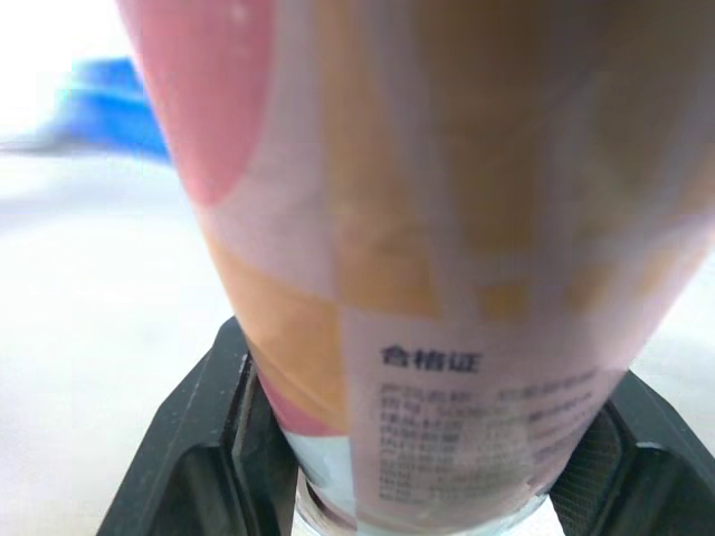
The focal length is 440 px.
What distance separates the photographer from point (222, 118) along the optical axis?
1.64 inches

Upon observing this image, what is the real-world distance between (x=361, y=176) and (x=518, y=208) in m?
0.01

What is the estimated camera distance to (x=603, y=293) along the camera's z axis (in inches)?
1.92

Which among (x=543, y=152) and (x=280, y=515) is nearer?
(x=543, y=152)

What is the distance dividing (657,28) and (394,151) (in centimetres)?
2.2

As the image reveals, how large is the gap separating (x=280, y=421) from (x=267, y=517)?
1.3 centimetres

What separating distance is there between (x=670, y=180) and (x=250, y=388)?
0.06 m

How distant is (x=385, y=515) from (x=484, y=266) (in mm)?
41

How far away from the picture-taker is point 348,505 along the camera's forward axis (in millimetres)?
65

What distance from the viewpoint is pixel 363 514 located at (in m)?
0.06

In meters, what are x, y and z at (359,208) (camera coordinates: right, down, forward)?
(0.000, -0.006, 0.042)

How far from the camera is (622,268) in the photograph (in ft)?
0.16

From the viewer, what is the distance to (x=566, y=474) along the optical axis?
70 millimetres

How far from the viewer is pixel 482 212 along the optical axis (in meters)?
0.04

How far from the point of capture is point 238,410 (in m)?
0.06

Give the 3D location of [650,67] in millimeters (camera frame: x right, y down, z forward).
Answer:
(24, -16, 35)

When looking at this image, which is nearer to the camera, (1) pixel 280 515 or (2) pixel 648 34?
(2) pixel 648 34

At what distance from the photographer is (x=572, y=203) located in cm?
4.1

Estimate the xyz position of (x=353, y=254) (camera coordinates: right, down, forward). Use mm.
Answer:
(-1, -1, 45)

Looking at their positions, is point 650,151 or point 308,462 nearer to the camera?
point 650,151
